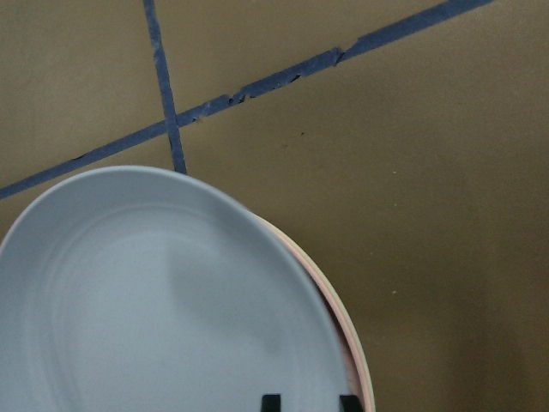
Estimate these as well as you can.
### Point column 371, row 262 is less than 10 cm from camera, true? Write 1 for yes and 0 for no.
0

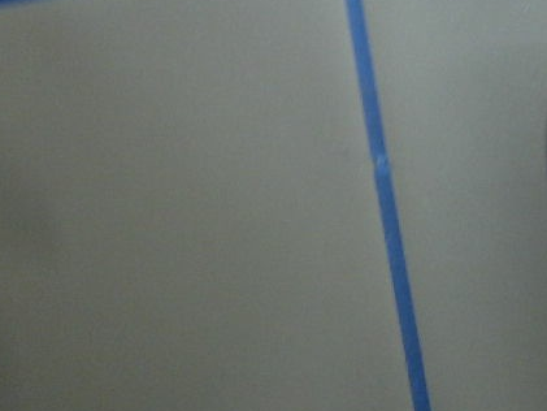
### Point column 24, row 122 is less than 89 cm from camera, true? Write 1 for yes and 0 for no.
1

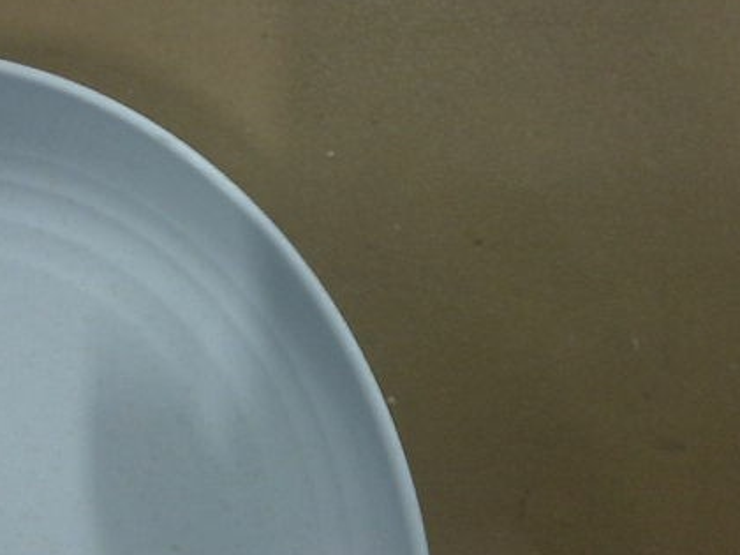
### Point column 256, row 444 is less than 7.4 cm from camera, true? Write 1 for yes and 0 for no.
0

